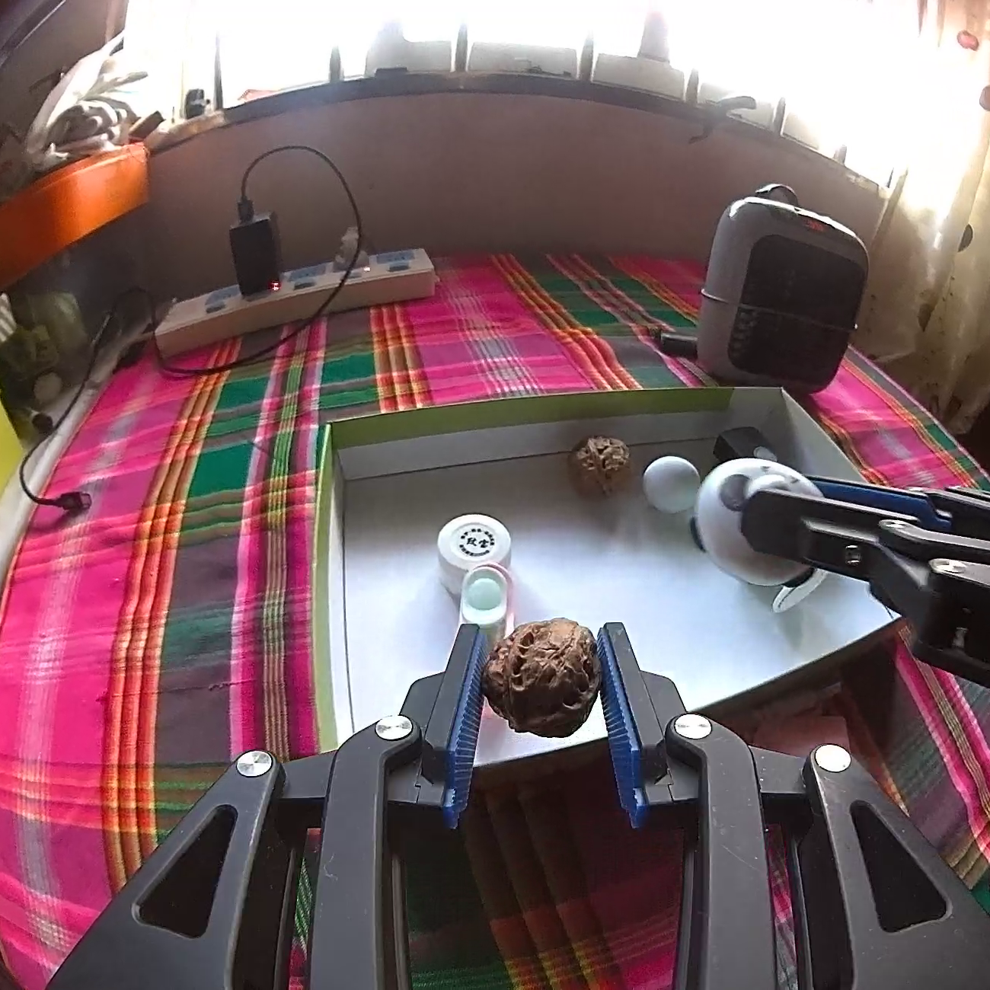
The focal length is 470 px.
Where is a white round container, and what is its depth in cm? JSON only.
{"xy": [474, 549], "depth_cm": 16.5}
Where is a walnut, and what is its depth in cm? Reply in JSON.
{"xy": [543, 678], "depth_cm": 9.8}
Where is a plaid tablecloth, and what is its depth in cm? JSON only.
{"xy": [161, 549], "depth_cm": 17.1}
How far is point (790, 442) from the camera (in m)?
0.24
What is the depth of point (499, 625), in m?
0.14
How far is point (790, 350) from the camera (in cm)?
27.1
